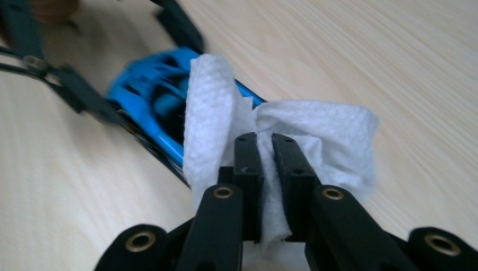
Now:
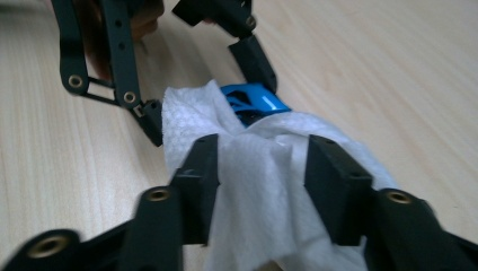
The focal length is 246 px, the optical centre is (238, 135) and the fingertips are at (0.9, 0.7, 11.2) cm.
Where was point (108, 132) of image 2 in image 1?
[37, 111]
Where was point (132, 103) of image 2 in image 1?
[37, 67]
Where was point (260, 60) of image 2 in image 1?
[184, 22]
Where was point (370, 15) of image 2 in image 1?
out of view
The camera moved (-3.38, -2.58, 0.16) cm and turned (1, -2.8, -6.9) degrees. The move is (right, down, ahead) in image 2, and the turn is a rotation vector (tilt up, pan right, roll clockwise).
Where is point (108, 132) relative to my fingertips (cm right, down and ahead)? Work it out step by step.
In image 1: (37, 111)
Lens distortion: small
Corrected for the turn = (37, 111) rotated by (-1, 2.8, 6.9) degrees = (61, 94)
Disparity in x = 61 − 108 = -47 px
Pixels from centre = 61 − 238 = -177 px
Depth = (focal length × move right − pixels from centre × move ahead) ÷ disparity = (246 × (-3.38) − (-177) × 0.16) ÷ (-47) = (-831.48 − (-28.32)) ÷ (-47) = -803.16 ÷ (-47) = 17.1 cm
Right of the camera = (x − centre x) × depth ÷ focal length = (108 − 238) × 17.1 ÷ 246 = -9.0 cm
Down from the camera = (y − centre y) × depth ÷ focal length = (132 − 135) × 17.1 ÷ 246 = -0.2 cm
Offset = (right, down, depth) − fingertips = (-9.0, -0.2, 17.1) − (0.9, 0.7, 11.2) = (-9.9, -0.9, 5.9) cm
Would the fingertips close on that exact spot? no
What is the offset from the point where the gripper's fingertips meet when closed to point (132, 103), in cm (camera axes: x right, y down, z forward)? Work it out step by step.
In image 1: (37, 67)
Lens distortion: small
Corrected for the turn = (37, 67) rotated by (-1, 2.8, 6.9) degrees = (66, 52)
Disparity in x = 66 − 132 = -66 px
Pixels from centre = 66 − 238 = -172 px
Depth = (focal length × move right − pixels from centre × move ahead) ÷ disparity = (246 × (-3.38) − (-172) × 0.16) ÷ (-66) = (-831.48 − (-27.52)) ÷ (-66) = -803.96 ÷ (-66) = 12.2 cm
Right of the camera = (x − centre x) × depth ÷ focal length = (132 − 238) × 12.2 ÷ 246 = -5.3 cm
Down from the camera = (y − centre y) × depth ÷ focal length = (103 − 135) × 12.2 ÷ 246 = -1.6 cm
Offset = (right, down, depth) − fingertips = (-5.3, -1.6, 12.2) − (0.9, 0.7, 11.2) = (-6.2, -2.3, 1.0) cm
Would the fingertips close on that exact spot? no
